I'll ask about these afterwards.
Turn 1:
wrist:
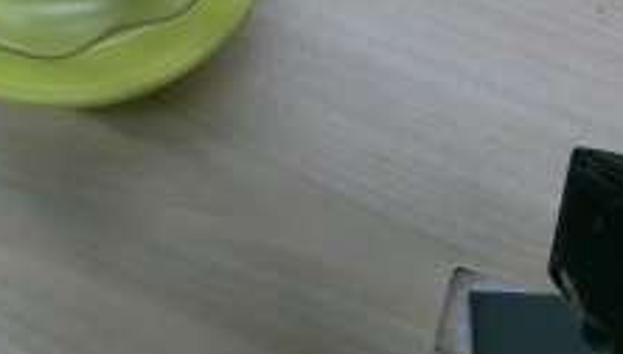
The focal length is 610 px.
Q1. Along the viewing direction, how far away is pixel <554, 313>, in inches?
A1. 5.9 inches

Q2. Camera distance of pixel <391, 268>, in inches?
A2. 5.9 inches

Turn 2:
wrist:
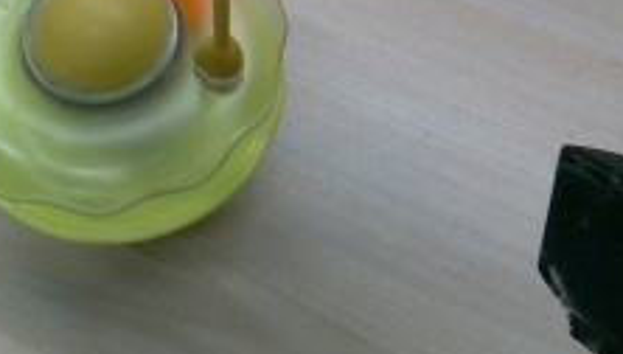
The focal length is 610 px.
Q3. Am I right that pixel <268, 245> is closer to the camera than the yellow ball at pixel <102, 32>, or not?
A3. No

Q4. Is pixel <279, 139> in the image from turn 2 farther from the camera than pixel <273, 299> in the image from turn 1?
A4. Yes

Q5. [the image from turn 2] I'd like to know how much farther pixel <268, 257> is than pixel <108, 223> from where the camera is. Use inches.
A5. 1.8 inches

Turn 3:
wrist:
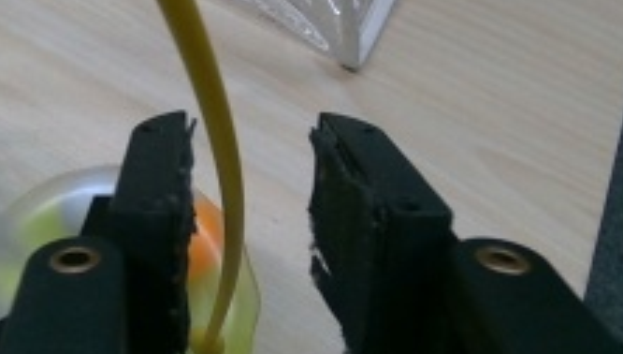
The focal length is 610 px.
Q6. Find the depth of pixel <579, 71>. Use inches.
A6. 13.2 inches

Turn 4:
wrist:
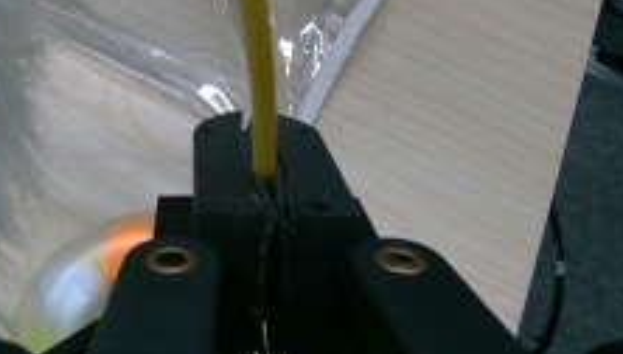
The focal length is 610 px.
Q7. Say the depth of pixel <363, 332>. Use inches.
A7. 2.8 inches

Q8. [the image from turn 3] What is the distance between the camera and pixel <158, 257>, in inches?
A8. 2.9 inches

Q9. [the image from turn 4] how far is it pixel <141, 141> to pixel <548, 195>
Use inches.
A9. 8.2 inches

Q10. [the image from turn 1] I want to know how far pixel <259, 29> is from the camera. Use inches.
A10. 6.1 inches

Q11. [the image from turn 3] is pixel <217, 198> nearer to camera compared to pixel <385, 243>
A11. No

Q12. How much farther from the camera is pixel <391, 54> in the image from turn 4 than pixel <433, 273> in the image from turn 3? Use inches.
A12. 11.0 inches

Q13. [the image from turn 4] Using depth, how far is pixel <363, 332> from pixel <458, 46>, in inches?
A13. 13.0 inches

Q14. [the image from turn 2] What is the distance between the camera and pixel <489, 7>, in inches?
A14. 8.5 inches

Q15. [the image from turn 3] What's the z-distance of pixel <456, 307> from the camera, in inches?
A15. 2.9 inches

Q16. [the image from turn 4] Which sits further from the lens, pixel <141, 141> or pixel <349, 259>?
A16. Pixel <141, 141>

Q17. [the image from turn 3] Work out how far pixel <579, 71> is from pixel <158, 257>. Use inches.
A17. 12.2 inches

